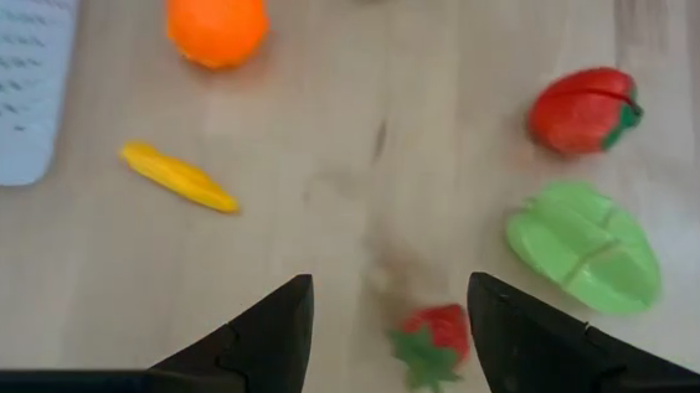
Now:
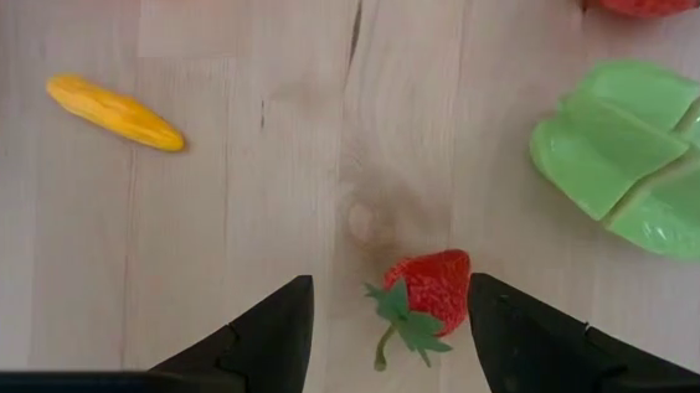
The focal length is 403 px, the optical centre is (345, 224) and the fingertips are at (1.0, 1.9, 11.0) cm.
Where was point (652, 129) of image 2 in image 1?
[590, 223]
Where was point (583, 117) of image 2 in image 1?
[547, 213]
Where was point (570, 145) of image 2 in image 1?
[538, 230]
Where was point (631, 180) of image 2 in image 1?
[578, 256]
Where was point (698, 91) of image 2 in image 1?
[610, 203]
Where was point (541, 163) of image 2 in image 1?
[521, 241]
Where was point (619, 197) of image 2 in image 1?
[571, 268]
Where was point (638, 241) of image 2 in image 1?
[585, 300]
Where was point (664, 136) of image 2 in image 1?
[597, 229]
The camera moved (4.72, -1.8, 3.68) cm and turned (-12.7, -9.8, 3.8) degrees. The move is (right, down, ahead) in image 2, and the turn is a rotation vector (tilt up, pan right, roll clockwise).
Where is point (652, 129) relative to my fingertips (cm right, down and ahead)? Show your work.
In image 1: (590, 223)
Lens distortion: small
Without the rotation = (590, 223) rotated by (12.7, 9.8, -3.8) degrees = (703, 104)
Shift in x = 703 - 652 = 51 px
Pixels from centre = 703 - 345 = 358 px
Depth = (focal length * move right - pixels from centre * move ahead) / shift = (403 * 4.72 - 358 * 3.68) / 51 = (1902.16 - 1317.44) / 51 = 584.72 / 51 = 11.5 cm
Right of the camera = (x - centre x) * depth / focal length = (652 - 345) * 11.5 / 403 = 8.8 cm
Down from the camera = (y - centre y) * depth / focal length = (129 - 224) * 11.5 / 403 = -2.7 cm
Offset = (right, down, depth) - fingertips = (8.8, -2.7, 11.5) - (1.0, 1.9, 11.0) = (7.8, -4.6, 0.5) cm
Is that point where the fingertips would close? no
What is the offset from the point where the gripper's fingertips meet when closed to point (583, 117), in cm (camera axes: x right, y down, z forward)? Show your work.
In image 1: (547, 213)
Lens distortion: small
Without the rotation = (547, 213) rotated by (12.7, 9.8, -3.8) degrees = (648, 97)
Shift in x = 648 - 583 = 65 px
Pixels from centre = 648 - 345 = 303 px
Depth = (focal length * move right - pixels from centre * move ahead) / shift = (403 * 4.72 - 303 * 3.68) / 65 = (1902.16 - 1115.04) / 65 = 787.12 / 65 = 12.1 cm
Right of the camera ≈ 7.3 cm
Down from the camera ≈ -3.3 cm
Offset = (right, down, depth) - fingertips = (7.3, -3.3, 12.1) - (1.0, 1.9, 11.0) = (6.3, -5.2, 1.1) cm
Is that point where the fingertips would close? no
